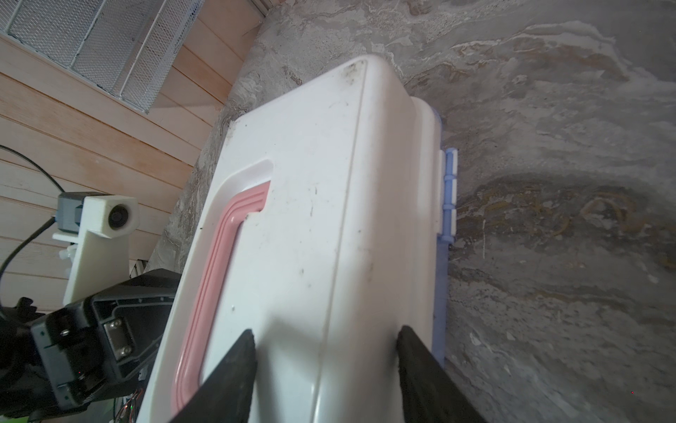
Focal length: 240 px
Does the pink handle at (247, 203) appear on the left or right relative to the tool tip?
left

